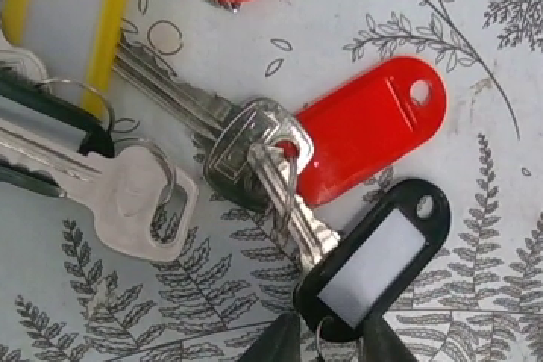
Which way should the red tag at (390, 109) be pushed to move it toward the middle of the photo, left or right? Left
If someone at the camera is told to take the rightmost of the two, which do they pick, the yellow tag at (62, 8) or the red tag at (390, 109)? The red tag
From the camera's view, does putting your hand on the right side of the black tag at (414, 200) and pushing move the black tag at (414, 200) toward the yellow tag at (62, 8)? Yes
